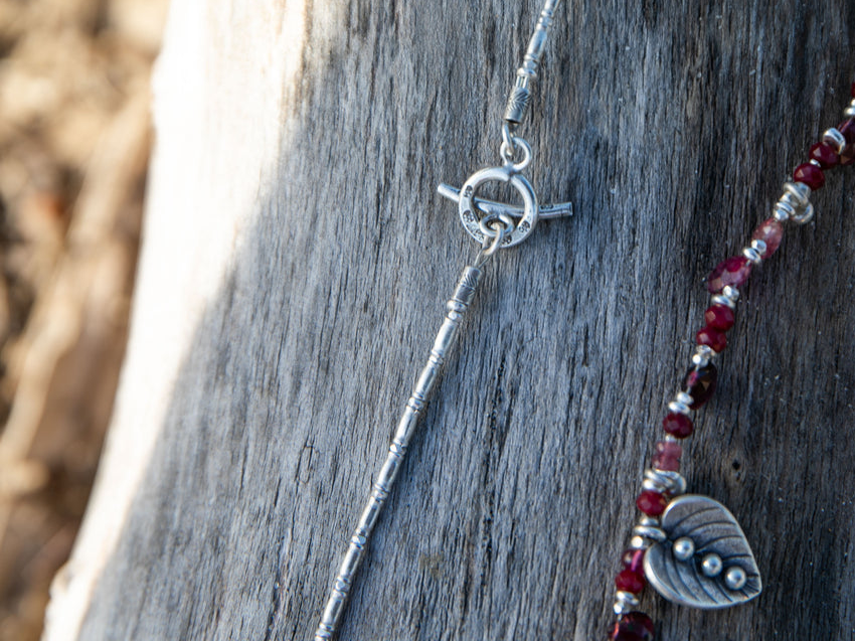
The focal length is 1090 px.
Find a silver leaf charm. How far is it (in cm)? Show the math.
Location: (702, 556)
Endpoints: (667, 507), (735, 604)
Apparent span = √((735 - 667)² + (604 - 507)²) = 118 px
Real span ≈ 1.6 cm
Distance = focal length × real span / apparent span = 1090 × 1.6 / 118 = 14.8 cm
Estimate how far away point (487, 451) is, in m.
0.156
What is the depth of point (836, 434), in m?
0.151
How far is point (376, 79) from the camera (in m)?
0.167
